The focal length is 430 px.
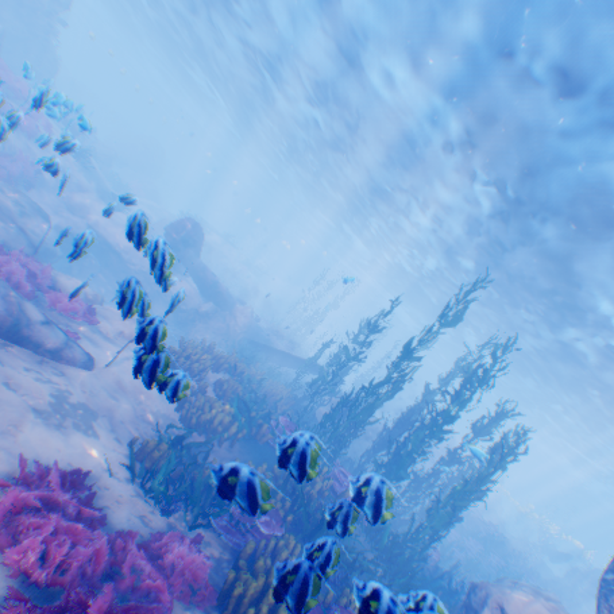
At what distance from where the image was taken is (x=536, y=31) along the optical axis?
10.4 metres

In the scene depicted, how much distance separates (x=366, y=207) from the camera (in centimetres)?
3323

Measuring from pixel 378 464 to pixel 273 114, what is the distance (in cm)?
2816

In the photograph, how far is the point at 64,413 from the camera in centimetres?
805

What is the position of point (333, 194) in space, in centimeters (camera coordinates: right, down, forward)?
(244, -948, 3815)

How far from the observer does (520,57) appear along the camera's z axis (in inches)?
445

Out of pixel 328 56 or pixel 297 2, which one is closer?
pixel 297 2

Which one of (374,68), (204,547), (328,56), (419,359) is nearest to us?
(204,547)

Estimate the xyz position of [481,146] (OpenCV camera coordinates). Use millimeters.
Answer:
(6228, -5643, 15585)

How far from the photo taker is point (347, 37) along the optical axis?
56.2 feet

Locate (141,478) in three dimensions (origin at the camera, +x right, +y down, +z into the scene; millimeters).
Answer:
(-2985, 3123, 7747)

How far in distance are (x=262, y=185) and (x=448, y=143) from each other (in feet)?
179

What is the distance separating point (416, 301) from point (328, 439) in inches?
1447

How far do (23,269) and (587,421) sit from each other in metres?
37.0

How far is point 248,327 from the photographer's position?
74.3 ft

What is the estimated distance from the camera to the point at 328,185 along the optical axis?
3703cm

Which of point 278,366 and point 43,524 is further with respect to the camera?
point 278,366

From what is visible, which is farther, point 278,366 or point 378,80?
point 278,366

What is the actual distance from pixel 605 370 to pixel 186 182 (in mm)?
54958

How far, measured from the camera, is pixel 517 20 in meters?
10.6

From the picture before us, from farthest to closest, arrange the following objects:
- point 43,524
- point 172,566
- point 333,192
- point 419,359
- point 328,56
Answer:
point 333,192, point 328,56, point 419,359, point 172,566, point 43,524

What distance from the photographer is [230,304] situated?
2437cm

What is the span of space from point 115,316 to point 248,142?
133ft
